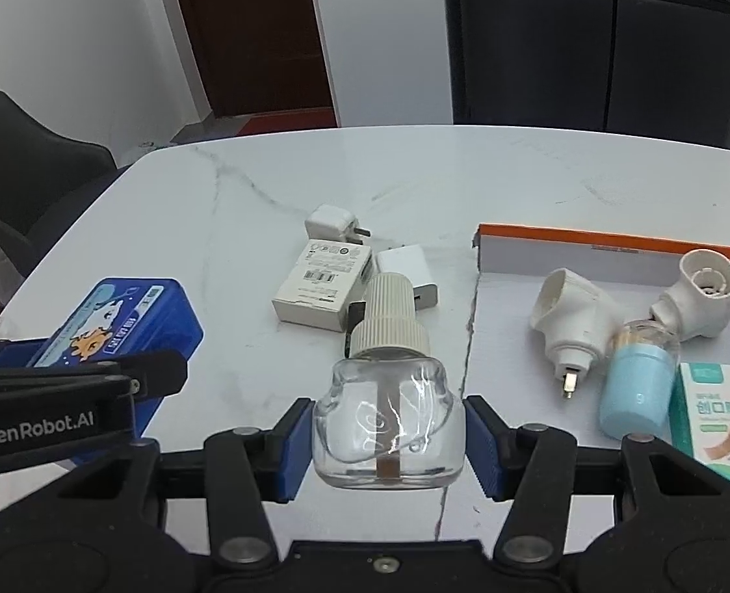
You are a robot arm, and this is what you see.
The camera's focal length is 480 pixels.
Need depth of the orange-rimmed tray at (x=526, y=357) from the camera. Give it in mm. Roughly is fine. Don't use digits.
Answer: three hundred thirty-six millimetres
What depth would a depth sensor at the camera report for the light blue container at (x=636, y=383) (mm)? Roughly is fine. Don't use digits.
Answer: two hundred sixty millimetres
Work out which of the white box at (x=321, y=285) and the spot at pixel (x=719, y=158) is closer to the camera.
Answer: the white box at (x=321, y=285)
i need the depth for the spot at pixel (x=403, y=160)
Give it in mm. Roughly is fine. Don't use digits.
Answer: five hundred fifty-six millimetres
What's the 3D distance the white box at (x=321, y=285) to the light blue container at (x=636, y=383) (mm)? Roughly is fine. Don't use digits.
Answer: two hundred forty-four millimetres
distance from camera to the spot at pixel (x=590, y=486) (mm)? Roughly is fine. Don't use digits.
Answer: eighty-five millimetres
